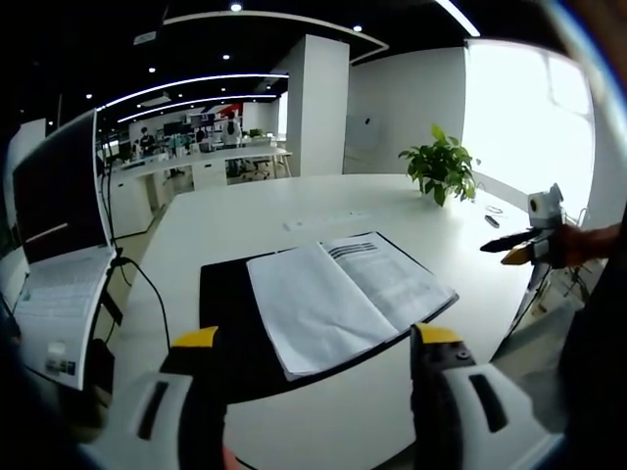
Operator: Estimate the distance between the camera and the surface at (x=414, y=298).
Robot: around 13.9 inches
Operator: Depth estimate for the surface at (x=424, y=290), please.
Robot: around 14.5 inches
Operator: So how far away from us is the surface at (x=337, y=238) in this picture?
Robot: around 22.2 inches
